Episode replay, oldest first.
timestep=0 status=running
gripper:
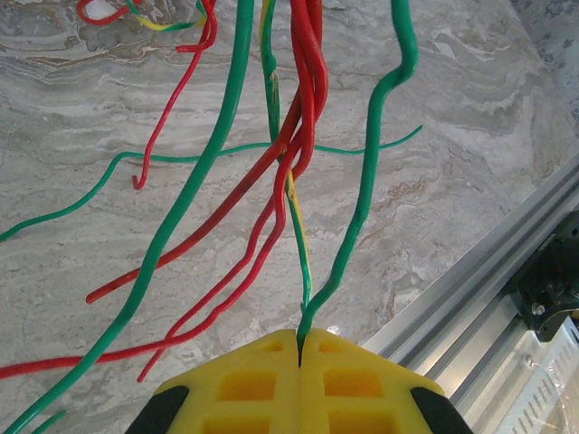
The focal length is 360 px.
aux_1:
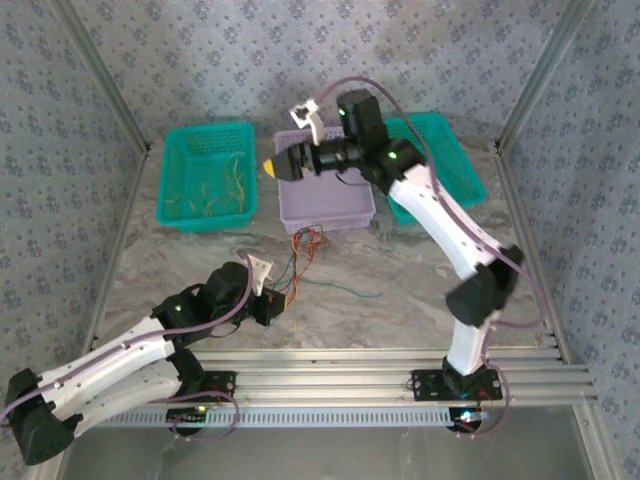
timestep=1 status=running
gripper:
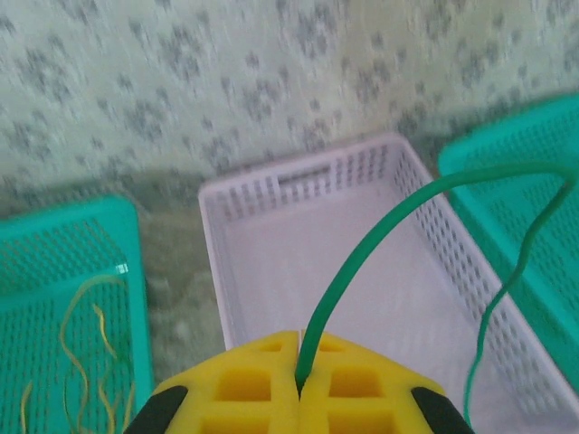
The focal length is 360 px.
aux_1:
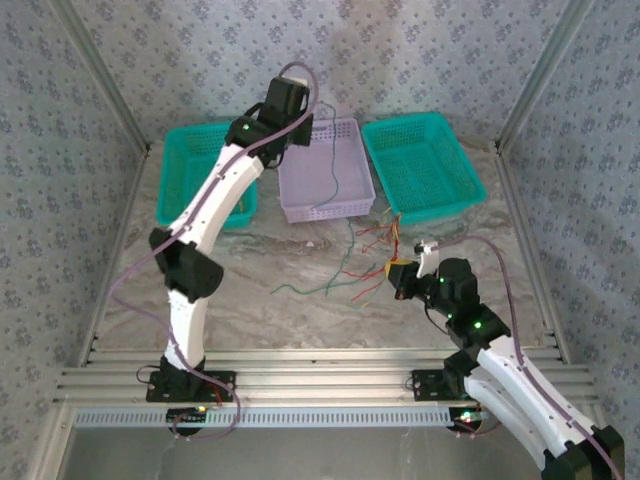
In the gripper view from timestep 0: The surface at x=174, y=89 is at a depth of 244 millimeters.
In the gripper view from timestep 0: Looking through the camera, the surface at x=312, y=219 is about 269 millimeters away.
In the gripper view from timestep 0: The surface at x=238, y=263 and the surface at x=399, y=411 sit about 168 millimeters from each other.
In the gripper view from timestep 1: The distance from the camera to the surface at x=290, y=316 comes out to 405 millimeters.
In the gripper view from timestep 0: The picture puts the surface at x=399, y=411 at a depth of 57 millimeters.
